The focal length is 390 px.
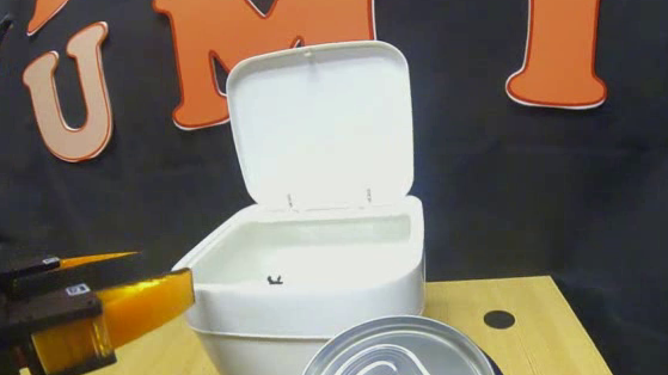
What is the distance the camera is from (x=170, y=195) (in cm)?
62.8

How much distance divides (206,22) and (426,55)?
301mm

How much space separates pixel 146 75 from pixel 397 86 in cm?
40.5

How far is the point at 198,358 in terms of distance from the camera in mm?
508

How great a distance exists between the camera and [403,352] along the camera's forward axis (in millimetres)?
101

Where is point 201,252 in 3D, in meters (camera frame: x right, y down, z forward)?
(-0.108, 0.053, 0.294)

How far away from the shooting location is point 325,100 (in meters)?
0.364

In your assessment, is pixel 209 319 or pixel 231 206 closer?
pixel 209 319

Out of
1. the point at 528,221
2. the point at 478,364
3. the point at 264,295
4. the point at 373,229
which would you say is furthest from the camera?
the point at 528,221

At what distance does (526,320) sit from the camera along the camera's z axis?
484mm

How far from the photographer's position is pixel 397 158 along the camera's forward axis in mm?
363

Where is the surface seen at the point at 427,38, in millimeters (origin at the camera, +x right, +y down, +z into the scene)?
(104, -220, 449)

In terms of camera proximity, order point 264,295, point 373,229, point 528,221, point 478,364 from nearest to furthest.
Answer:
point 478,364 → point 264,295 → point 373,229 → point 528,221

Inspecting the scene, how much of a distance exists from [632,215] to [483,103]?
1.055ft

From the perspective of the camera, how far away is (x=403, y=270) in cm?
21.8

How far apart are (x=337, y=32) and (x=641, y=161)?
19.07 inches

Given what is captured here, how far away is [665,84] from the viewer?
388 millimetres

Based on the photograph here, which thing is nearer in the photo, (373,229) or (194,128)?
(373,229)

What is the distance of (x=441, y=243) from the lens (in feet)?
1.955

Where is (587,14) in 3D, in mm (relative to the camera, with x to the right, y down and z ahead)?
(303, -287, 382)

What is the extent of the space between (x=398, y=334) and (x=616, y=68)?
0.527 m

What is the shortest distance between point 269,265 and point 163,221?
1.213ft
